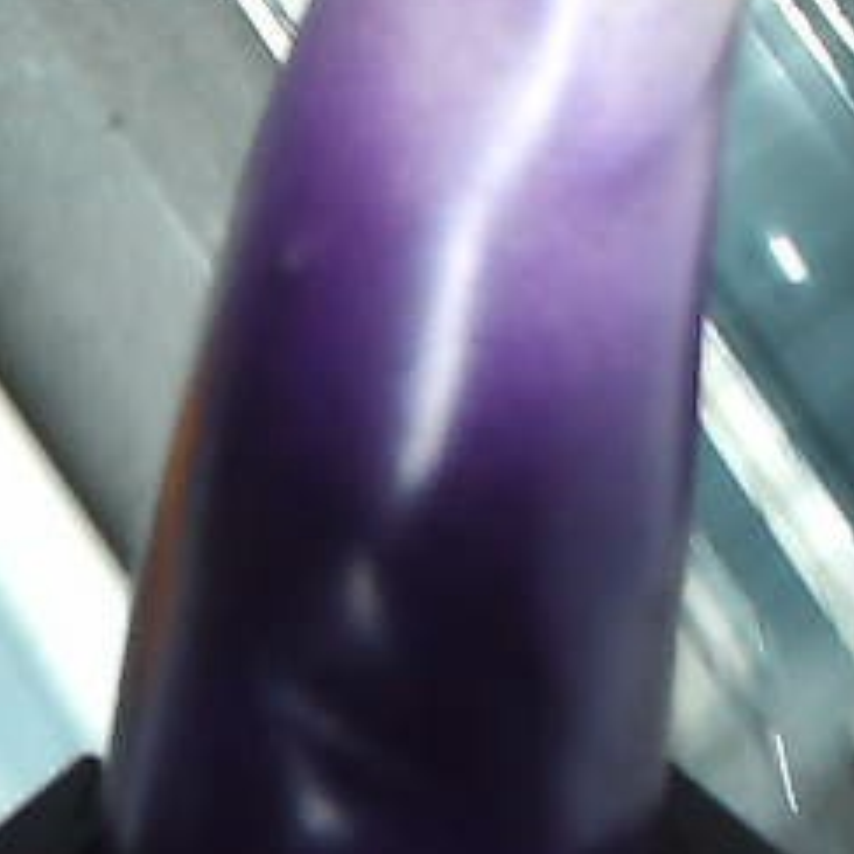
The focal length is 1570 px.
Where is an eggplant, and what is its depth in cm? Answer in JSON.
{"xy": [390, 743], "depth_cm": 8.3}
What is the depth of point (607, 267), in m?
0.09
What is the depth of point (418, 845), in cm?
8.3
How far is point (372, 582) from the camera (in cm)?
8.4
